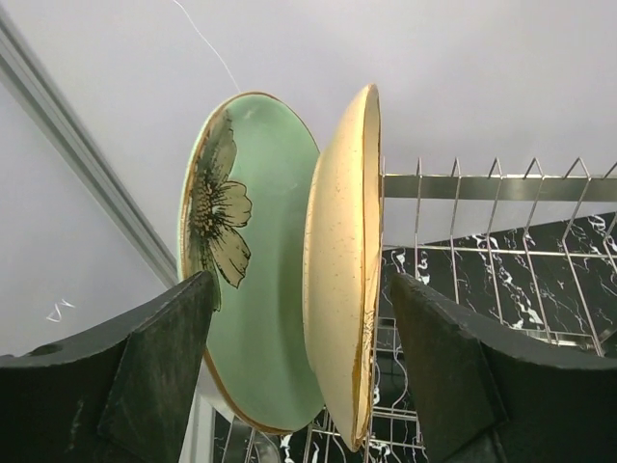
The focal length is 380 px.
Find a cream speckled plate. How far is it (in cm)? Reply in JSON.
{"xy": [345, 200], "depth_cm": 13.6}
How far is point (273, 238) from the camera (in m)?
0.238
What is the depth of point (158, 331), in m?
0.095
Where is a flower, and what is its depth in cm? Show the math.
Position in the image: (219, 209)
Opposite edges: (216, 307), (224, 111)
Span in the image = sqrt((224 - 216)^2 + (307 - 111)^2) = 196 px
True span: about 9.4 cm
Distance from the camera = focal length * true span / span in the image = 380 * 9.4 / 196 = 18.2 cm
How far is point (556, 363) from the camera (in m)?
0.062
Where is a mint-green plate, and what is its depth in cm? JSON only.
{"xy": [255, 153], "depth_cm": 22.3}
